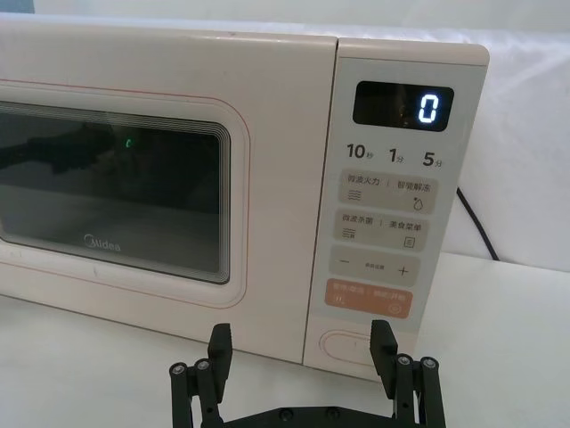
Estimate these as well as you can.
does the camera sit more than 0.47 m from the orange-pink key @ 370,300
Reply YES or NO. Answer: NO.
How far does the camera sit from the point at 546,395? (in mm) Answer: The point at 546,395 lies at roughly 288 mm from the camera.
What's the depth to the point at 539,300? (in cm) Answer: In camera coordinates, the point at 539,300 has a depth of 41.9 cm.
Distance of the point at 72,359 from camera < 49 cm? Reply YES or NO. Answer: YES.
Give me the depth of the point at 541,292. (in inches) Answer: The point at 541,292 has a depth from the camera of 17.2 in.
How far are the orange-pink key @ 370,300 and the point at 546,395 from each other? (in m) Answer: The segment joining the orange-pink key @ 370,300 and the point at 546,395 has a length of 0.184 m.
